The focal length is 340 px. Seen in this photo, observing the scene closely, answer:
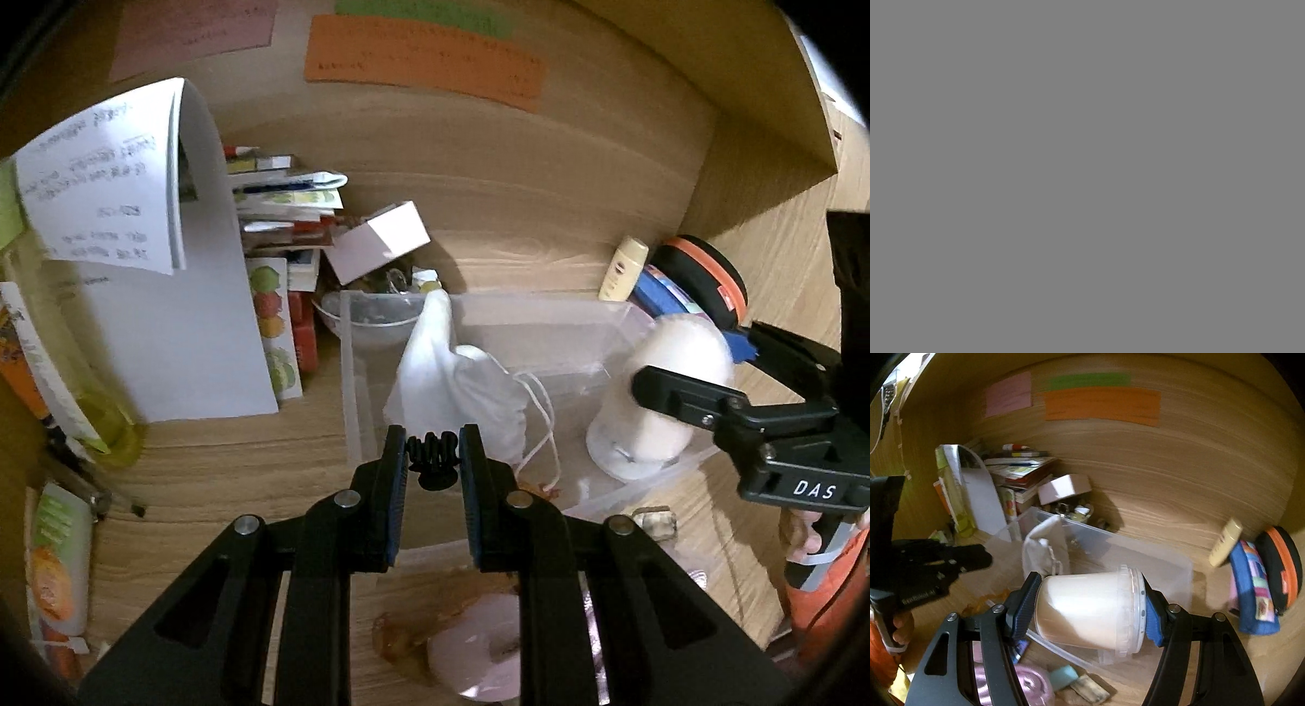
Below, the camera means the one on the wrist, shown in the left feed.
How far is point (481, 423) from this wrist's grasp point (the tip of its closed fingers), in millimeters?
47

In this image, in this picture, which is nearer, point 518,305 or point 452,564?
point 452,564

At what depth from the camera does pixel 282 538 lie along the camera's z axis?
6.8 cm

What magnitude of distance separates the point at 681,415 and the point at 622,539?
74mm

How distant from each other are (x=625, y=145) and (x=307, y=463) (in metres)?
0.45

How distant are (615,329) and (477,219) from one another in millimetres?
175

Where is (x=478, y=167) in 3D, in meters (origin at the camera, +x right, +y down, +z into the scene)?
(0.041, -0.171, 0.276)

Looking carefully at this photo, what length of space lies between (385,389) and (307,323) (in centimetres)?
7.6

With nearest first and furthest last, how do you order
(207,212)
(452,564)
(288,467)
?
(207,212) < (452,564) < (288,467)

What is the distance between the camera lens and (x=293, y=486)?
184mm

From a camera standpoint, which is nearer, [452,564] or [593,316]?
[452,564]

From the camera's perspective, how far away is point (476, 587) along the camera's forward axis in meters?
0.15

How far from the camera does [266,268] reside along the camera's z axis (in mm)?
173

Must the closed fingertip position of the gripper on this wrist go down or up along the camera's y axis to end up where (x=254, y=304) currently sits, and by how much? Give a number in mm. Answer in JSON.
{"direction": "up", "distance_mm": 61}

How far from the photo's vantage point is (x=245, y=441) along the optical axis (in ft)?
0.65

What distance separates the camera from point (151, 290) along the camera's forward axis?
13.2cm

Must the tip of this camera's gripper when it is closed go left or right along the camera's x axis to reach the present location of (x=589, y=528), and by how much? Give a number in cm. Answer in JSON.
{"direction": "right", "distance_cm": 3.9}

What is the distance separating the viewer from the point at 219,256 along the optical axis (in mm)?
136

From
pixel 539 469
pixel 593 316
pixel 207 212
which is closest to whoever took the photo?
pixel 207 212

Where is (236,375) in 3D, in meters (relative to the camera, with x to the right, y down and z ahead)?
(-0.129, 0.016, 0.190)

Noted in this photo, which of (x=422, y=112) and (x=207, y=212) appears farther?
(x=422, y=112)

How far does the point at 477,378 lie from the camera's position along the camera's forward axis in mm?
174

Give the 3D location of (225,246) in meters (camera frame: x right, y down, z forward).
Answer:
(-0.101, -0.051, 0.133)

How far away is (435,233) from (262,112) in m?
0.20

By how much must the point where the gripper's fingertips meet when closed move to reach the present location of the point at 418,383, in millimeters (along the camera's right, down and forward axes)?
(-9, -16, 59)

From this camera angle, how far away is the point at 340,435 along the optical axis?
218 mm
